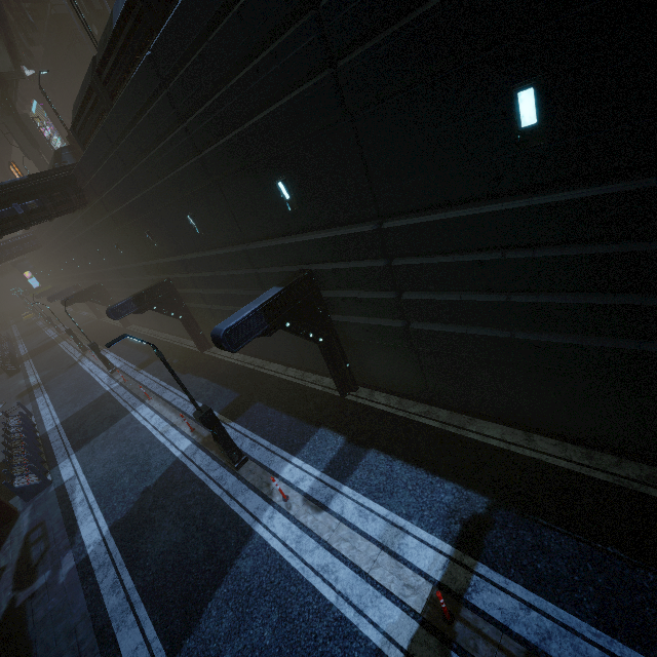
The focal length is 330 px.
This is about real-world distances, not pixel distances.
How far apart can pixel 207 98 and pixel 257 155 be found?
2.20 m

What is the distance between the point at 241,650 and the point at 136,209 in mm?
17502

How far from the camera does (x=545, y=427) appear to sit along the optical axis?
8.24 meters

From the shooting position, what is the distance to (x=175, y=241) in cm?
1605

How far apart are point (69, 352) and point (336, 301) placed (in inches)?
1364

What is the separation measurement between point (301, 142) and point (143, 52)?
6.82 m

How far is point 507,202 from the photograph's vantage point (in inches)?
229

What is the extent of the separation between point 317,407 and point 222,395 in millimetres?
5542

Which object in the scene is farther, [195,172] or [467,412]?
[195,172]

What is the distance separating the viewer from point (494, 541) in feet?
22.1

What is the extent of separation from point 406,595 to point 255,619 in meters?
3.31

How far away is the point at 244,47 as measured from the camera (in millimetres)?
7312

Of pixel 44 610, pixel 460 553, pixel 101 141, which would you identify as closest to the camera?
pixel 460 553

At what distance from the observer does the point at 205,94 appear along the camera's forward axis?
8945 millimetres

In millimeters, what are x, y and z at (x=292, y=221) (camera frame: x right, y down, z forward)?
(-1094, -3220, 9859)

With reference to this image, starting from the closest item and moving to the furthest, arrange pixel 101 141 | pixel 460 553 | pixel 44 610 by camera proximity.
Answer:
pixel 460 553 → pixel 44 610 → pixel 101 141

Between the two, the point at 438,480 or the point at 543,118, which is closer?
the point at 543,118

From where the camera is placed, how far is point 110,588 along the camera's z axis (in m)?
8.88

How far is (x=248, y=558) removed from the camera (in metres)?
8.23

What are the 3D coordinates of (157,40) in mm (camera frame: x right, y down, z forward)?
(-4614, -7773, 8867)

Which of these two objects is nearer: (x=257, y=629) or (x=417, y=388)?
(x=257, y=629)

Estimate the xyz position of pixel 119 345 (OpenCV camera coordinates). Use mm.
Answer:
(-18243, 1479, 28688)

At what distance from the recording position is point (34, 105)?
4475 centimetres
